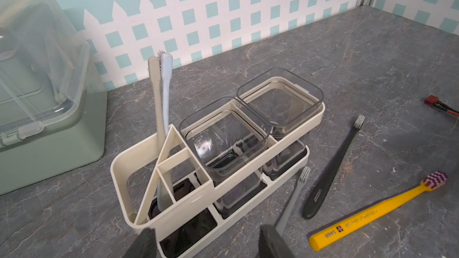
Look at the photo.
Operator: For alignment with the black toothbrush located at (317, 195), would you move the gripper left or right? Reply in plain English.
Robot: From the hand's current position, the black toothbrush located at (317, 195) is to the right.
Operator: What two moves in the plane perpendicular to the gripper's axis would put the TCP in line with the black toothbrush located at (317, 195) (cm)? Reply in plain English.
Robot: The alignment correction needed for the black toothbrush located at (317, 195) in the end effector's frame is 13.6 centimeters to the right and 10.6 centimeters down.
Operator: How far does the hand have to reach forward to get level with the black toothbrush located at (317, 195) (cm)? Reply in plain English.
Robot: The approach-axis offset between the TCP and the black toothbrush located at (317, 195) is 12.9 centimeters.
